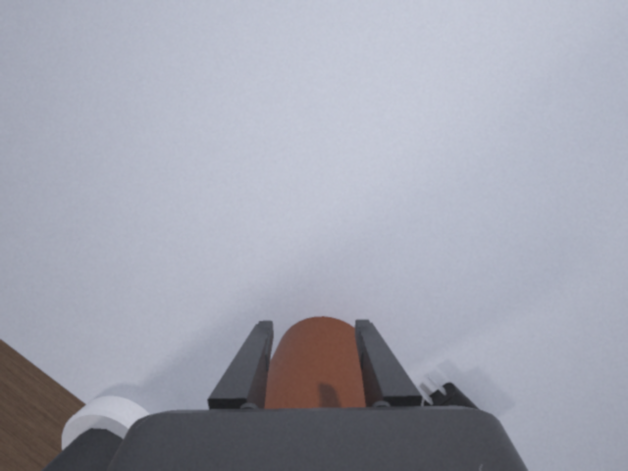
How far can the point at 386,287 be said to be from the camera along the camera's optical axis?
0.802 feet

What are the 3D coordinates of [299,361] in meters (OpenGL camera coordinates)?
(-0.008, -0.075, -0.197)

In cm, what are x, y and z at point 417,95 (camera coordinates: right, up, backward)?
(6.8, 9.1, -21.7)

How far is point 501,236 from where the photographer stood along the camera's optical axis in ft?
0.741

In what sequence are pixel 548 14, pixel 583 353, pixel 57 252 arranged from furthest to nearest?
pixel 57 252, pixel 583 353, pixel 548 14

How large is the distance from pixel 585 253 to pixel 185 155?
0.940 feet

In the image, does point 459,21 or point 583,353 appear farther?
point 583,353

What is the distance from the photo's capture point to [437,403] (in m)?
0.242

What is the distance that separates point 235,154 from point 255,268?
87 millimetres

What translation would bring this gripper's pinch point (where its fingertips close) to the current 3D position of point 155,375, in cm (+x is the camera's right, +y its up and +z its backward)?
(-13.9, -8.2, -14.4)

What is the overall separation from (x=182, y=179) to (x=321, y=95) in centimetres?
12.1

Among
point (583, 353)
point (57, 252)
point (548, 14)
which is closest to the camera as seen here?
point (548, 14)

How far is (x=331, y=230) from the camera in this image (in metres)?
0.242

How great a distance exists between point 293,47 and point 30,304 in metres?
0.313

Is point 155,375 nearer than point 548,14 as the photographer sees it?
No

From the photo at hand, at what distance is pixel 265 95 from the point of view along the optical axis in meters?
0.231

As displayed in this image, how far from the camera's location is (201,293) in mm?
268

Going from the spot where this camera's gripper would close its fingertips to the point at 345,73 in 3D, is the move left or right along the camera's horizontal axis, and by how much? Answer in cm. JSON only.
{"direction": "right", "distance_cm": 2.1}

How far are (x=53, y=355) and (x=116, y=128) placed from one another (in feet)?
0.712

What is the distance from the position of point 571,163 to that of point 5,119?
0.416 metres

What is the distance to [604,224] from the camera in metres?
0.215

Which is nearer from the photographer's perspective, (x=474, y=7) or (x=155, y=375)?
(x=474, y=7)

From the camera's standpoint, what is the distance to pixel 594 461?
246mm

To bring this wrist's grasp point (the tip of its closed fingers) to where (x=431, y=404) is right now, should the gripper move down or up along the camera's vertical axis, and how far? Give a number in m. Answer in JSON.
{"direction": "down", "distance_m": 0.084}

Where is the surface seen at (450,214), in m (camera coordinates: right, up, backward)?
(0.094, 0.015, -0.228)

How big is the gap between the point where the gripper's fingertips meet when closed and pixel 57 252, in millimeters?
258

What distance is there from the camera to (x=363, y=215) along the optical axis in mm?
237
